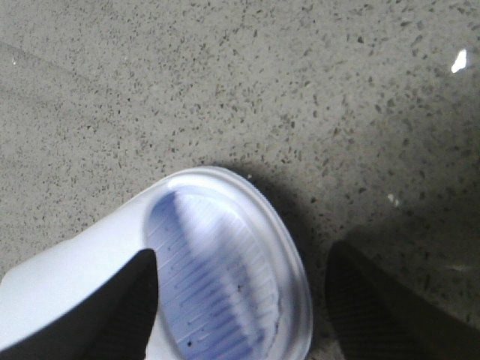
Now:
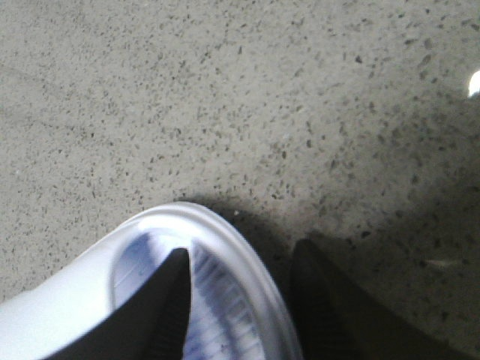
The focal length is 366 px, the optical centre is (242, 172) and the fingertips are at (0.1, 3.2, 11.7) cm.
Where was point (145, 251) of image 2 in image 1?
[171, 209]
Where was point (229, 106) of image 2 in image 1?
[245, 83]
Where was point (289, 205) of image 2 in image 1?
[296, 168]
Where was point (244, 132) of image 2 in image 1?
[258, 106]
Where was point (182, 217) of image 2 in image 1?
[207, 177]
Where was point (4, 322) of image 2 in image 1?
[47, 263]
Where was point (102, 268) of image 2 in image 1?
[135, 217]
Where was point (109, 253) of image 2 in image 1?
[142, 207]
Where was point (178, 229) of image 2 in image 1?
[204, 186]
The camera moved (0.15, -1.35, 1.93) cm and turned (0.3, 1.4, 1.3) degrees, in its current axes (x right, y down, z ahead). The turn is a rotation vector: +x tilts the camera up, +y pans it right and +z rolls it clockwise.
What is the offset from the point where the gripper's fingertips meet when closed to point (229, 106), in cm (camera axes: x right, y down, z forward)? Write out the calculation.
In image 1: (245, 83)
Lens distortion: small
With the camera's turn undone = (245, 83) rotated by (-0.3, -1.4, -1.3) degrees = (234, 85)
Disparity in y = 85 - 106 = -21 px
Pixels from centre = 85 - 172 = -87 px
Depth = (focal length · move down - pixels from centre · move ahead) / disparity = (366 · (-1.35) - (-87) · 1.93) / (-21) = (-494.1 - (-167.91)) / (-21) = -326.19 / (-21) = 15.5 cm
Right of the camera = (x - centre x) · depth / focal length = (229 - 242) · 15.5 / 366 = -0.6 cm
Down from the camera = (y - centre y) · depth / focal length = (106 - 172) · 15.5 / 366 = -2.8 cm
Offset = (right, down, depth) - fingertips = (-0.6, -2.8, 15.5) - (0.1, 3.2, 11.7) = (-0.7, -6.0, 3.8) cm
Between the fingers? no
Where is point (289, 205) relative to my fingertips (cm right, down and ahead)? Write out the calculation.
In image 1: (296, 168)
Lens distortion: small
With the camera's turn undone = (296, 168) rotated by (-0.3, -1.4, -1.3) degrees = (287, 169)
Disparity in y = 169 - 205 = -36 px
Pixels from centre = 169 - 172 = -3 px
Depth = (focal length · move down - pixels from centre · move ahead) / disparity = (366 · (-1.35) - (-3) · 1.93) / (-36) = (-494.1 - (-5.79)) / (-36) = -488.31 / (-36) = 13.6 cm
Right of the camera = (x - centre x) · depth / focal length = (289 - 242) · 13.6 / 366 = 1.7 cm
Down from the camera = (y - centre y) · depth / focal length = (205 - 172) · 13.6 / 366 = 1.2 cm
Offset = (right, down, depth) - fingertips = (1.7, 1.2, 13.6) - (0.1, 3.2, 11.7) = (1.6, -2.0, 1.9) cm
Between the fingers? no
